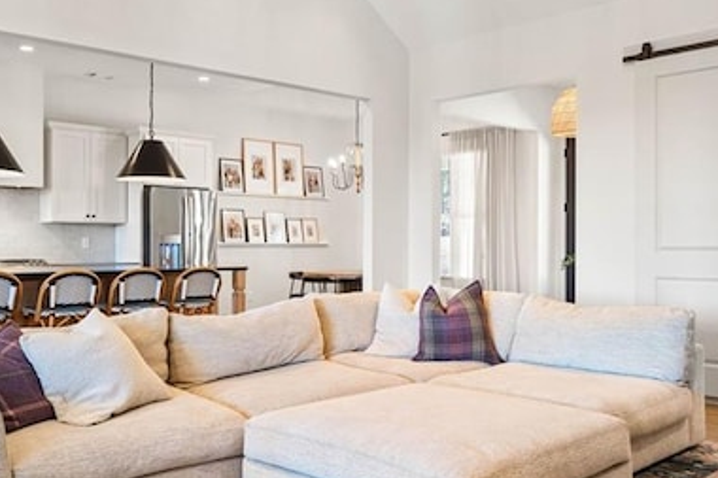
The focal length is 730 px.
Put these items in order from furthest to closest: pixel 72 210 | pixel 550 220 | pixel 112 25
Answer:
pixel 550 220
pixel 72 210
pixel 112 25

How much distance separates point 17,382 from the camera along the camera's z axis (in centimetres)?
285

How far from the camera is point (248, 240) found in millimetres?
9702

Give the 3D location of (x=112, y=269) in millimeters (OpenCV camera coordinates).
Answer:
(-2107, 261, 6241)

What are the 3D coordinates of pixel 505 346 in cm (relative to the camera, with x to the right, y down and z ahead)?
(86, 64, 431)

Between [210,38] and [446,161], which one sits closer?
[210,38]

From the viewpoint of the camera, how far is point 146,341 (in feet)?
11.4

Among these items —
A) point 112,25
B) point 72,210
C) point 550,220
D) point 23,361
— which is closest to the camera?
point 23,361

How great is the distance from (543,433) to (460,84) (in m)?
4.46

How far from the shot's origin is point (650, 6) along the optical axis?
17.4ft

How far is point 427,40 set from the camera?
6.74 metres

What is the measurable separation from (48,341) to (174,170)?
3.63m

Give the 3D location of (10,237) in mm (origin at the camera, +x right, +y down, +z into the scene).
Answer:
(-3800, -17, 7972)

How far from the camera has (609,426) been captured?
9.32 ft

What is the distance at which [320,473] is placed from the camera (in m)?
2.64

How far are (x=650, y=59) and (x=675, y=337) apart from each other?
2493mm

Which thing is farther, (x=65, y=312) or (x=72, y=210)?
(x=72, y=210)

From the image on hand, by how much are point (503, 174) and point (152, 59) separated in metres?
5.94

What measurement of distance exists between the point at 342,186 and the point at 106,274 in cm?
508

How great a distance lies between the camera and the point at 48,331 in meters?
3.11

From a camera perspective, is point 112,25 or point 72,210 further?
point 72,210

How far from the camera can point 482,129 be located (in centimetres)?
1026

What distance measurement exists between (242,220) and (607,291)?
5.40m
